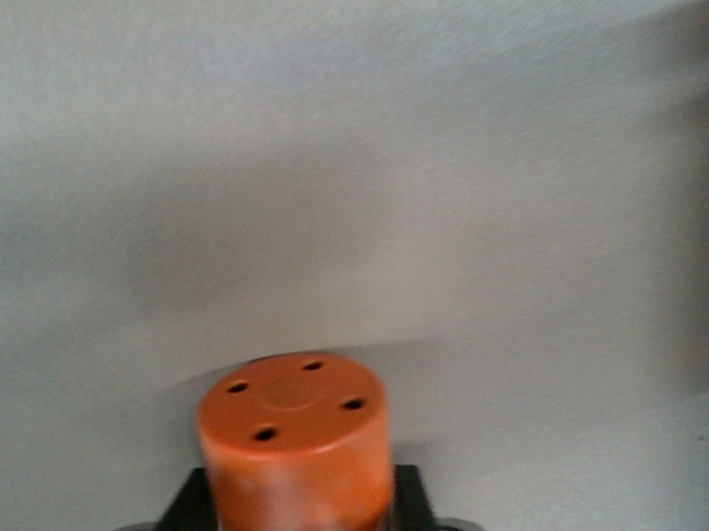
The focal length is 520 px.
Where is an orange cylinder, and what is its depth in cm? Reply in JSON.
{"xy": [291, 425], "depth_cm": 11.7}
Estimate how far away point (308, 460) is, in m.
0.110
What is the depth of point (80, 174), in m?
0.121
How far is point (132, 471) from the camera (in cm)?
15.2
